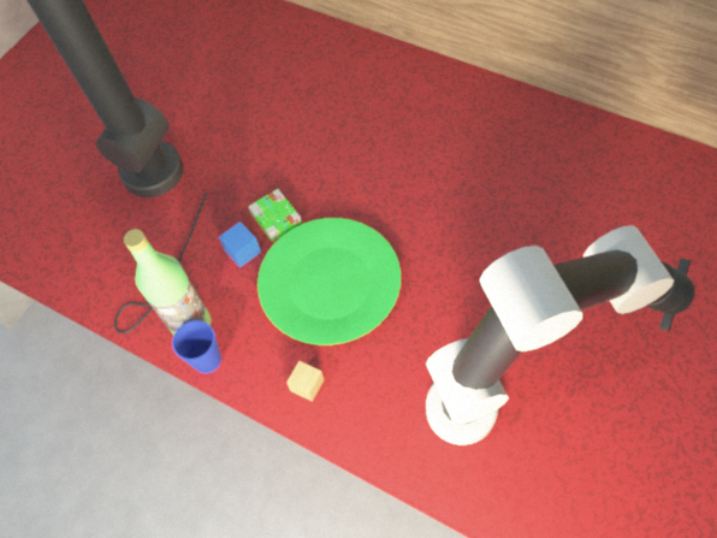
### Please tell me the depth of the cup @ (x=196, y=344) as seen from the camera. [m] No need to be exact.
1.3

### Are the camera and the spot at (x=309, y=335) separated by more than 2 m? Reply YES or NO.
NO.

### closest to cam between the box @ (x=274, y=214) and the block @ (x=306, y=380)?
block

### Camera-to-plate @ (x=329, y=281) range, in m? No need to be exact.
1.3

